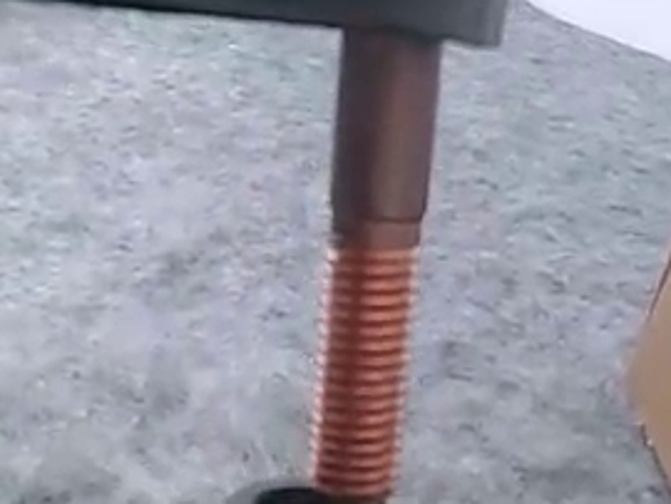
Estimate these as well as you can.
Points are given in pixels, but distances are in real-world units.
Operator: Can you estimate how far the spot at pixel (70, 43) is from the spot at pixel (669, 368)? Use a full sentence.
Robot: The segment joining the spot at pixel (669, 368) and the spot at pixel (70, 43) has a length of 22.9 centimeters.
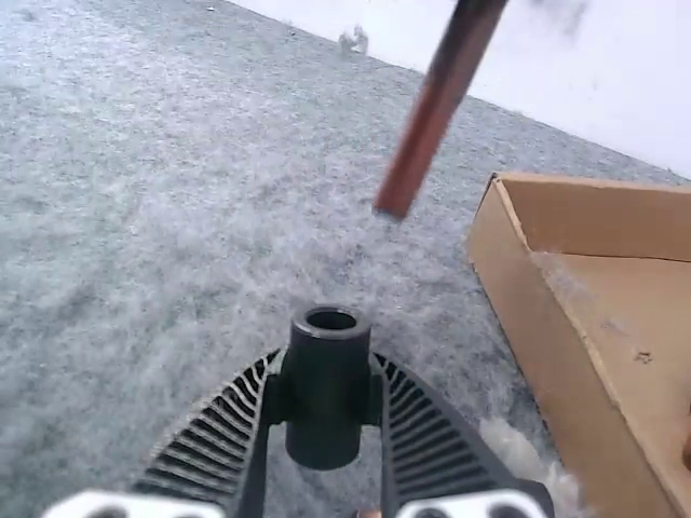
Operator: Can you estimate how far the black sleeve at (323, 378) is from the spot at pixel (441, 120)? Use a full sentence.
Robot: The segment joining the spot at pixel (441, 120) and the black sleeve at (323, 378) has a length of 6.2 centimeters.
